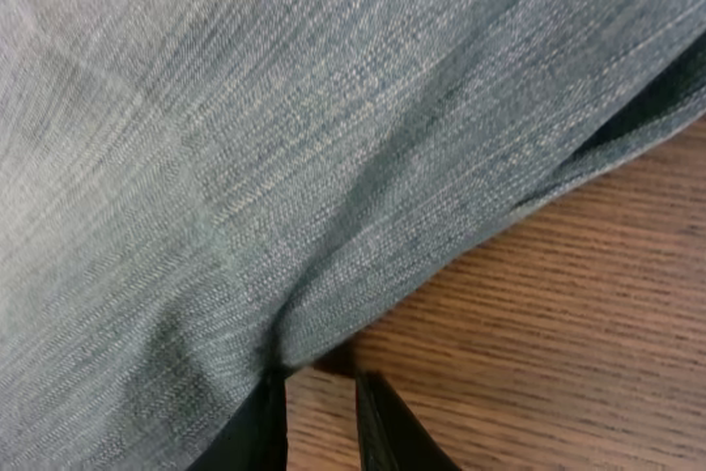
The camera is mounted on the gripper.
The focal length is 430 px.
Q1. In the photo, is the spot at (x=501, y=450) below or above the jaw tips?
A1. The spot at (x=501, y=450) appears below the jaw tips in the photo.

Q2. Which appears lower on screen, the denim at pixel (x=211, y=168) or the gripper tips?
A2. In the camera image, the gripper tips appear lower than the denim at pixel (x=211, y=168).

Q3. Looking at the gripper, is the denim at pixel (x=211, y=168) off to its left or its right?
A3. That's left.

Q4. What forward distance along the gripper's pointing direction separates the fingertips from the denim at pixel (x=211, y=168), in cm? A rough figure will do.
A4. 3 centimeters in the pointing direction.

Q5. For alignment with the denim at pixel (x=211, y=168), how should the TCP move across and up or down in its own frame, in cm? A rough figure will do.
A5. It's 3 centimeters left and 4 centimeters up.

